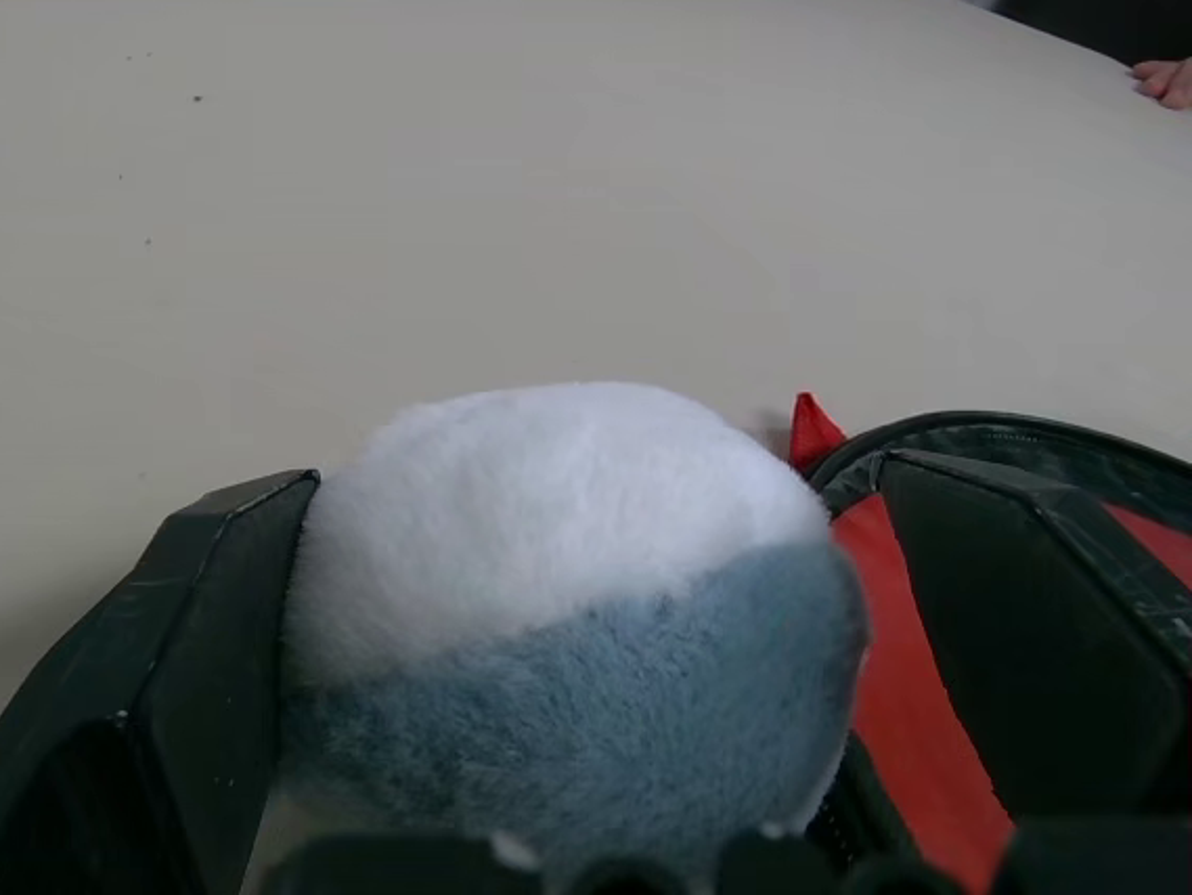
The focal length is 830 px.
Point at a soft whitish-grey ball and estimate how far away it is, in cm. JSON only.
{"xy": [562, 583], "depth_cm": 7.7}
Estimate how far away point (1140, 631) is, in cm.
6.1
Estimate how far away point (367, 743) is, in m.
0.077
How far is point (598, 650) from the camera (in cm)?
7.5
